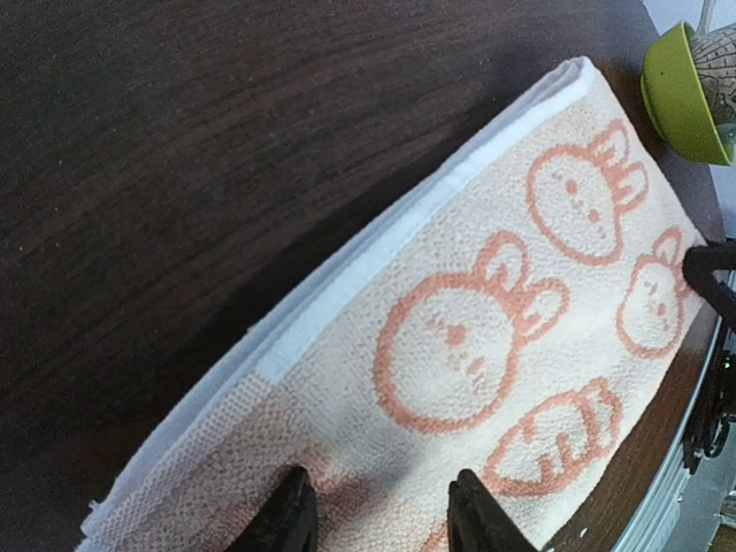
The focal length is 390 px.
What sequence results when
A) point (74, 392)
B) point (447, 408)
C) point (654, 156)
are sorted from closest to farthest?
point (74, 392), point (447, 408), point (654, 156)

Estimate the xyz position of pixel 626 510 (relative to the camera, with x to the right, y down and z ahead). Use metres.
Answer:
(0.175, 0.156, 0.203)

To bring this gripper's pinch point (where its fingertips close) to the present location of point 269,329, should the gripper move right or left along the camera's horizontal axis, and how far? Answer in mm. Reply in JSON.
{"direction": "left", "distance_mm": 26}

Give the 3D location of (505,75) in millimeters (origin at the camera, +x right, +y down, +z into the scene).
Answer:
(54, -90, 141)

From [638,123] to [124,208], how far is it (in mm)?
284

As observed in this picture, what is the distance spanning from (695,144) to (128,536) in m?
0.34

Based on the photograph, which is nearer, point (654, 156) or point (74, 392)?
point (74, 392)

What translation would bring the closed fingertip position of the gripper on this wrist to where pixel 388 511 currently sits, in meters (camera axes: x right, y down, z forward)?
(0.002, 0.010, 0.004)

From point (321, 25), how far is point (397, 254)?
0.08 meters

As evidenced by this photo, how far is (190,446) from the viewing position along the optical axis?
0.241ft

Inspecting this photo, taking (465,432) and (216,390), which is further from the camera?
(465,432)

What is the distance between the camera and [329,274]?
0.09 m

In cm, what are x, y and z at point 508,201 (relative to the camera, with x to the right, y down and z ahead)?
(4.1, -2.7, 11.5)

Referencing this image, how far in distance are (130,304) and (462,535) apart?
93 millimetres

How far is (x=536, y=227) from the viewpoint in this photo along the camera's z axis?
120 millimetres

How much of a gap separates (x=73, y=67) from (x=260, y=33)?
0.182 feet

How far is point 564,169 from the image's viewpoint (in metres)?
0.13

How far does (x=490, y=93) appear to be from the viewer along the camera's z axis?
0.14 m

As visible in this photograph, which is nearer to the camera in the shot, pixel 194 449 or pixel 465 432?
pixel 194 449

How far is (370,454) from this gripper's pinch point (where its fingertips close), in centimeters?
1.0

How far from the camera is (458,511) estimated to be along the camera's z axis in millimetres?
76

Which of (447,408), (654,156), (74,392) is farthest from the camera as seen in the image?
(654,156)

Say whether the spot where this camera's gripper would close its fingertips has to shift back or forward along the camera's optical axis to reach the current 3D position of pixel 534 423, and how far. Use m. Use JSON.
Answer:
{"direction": "forward", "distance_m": 0.028}

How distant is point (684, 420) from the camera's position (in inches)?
9.94

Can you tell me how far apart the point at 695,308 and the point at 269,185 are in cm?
19.6

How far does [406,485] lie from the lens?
10.0 centimetres

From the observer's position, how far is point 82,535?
69 mm
